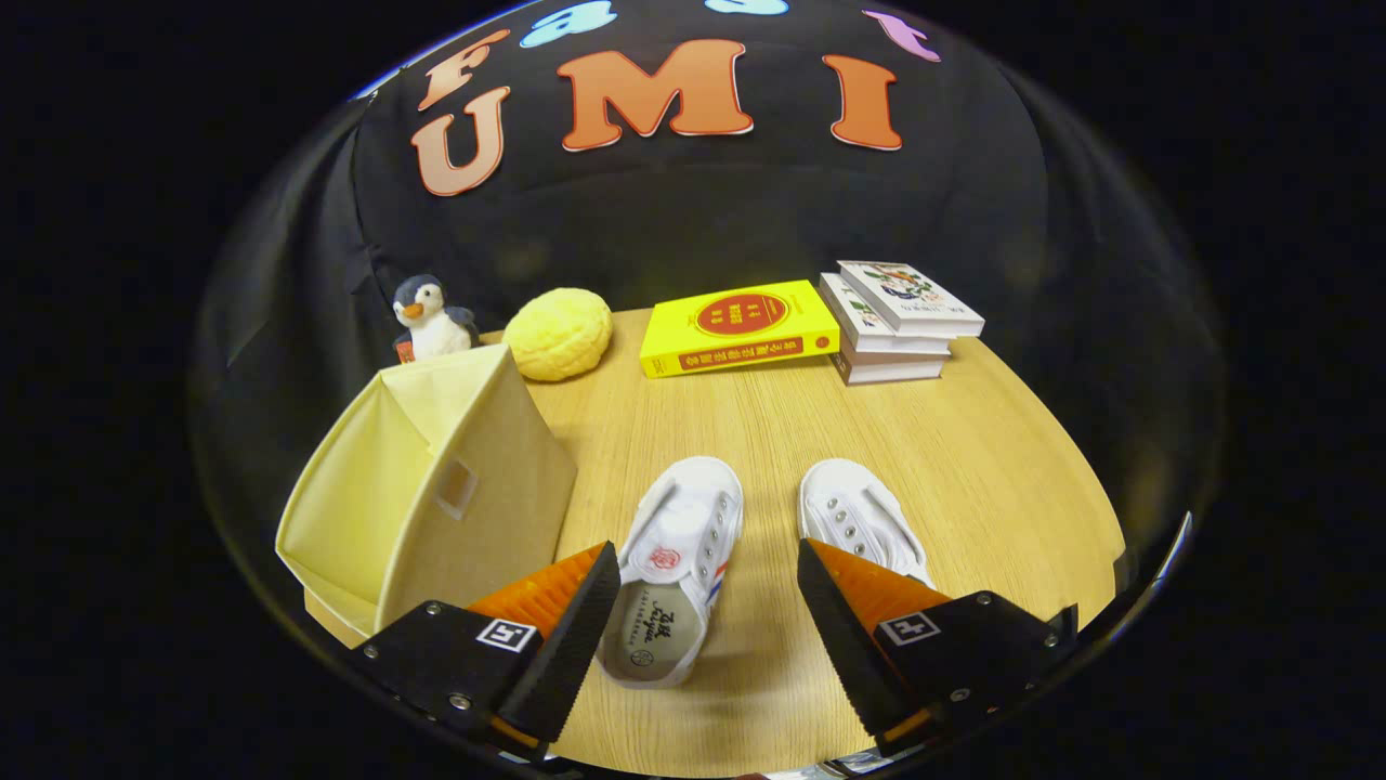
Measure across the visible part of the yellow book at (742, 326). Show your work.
Physical span ≈ 26.3 cm
Edges: (643, 340), (832, 314)
Span in the image = √((832 − 643)² + (340 − 314)²) = 191 px
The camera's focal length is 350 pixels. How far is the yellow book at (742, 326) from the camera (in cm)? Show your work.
Depth = focal length × physical span ÷ span in the image = 350 × 26.3 ÷ 191 = 48.2 cm
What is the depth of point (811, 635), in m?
0.202
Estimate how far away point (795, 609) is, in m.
0.223
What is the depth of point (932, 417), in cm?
36.3
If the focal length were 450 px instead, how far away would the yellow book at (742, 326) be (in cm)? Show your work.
Depth = focal length × physical span ÷ span in the image = 450 × 26.3 ÷ 191 = 62.0 cm
